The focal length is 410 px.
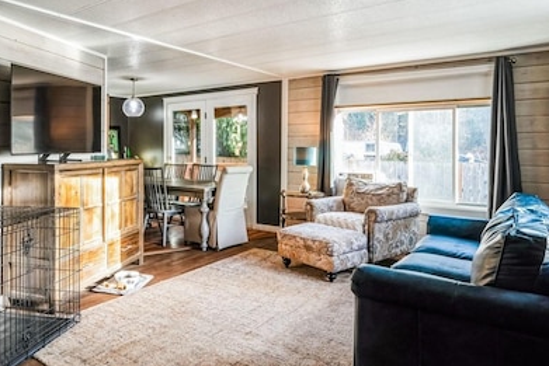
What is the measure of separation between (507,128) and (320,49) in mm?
2095

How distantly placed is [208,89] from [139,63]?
2.08m

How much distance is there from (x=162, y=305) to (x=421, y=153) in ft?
12.1

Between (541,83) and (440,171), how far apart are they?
53.7 inches

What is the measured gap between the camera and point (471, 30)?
12.3 ft

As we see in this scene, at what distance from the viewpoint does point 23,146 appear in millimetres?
2988

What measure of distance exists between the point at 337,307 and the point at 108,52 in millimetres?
3335

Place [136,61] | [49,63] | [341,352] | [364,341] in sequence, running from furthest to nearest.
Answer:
[136,61] > [49,63] > [341,352] > [364,341]

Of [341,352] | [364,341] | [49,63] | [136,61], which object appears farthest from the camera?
[136,61]

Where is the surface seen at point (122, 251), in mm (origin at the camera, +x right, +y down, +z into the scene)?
(-1533, 684, 3975)

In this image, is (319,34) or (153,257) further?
(153,257)

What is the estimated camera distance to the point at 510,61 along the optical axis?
459 centimetres

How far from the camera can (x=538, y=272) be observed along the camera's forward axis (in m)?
2.01

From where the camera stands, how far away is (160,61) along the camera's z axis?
4.57m

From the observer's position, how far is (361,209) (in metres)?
4.98

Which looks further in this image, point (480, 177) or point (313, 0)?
point (480, 177)

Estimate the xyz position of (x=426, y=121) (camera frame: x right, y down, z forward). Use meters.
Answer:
(1.82, -0.78, 5.27)

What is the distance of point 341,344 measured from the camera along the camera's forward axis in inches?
110

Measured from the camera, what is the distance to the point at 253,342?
8.93ft

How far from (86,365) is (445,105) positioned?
4.57 meters

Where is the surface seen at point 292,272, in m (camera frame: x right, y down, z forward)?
(0.15, 0.88, 4.24)

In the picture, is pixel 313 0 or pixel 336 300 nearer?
pixel 313 0

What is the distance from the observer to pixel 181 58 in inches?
176
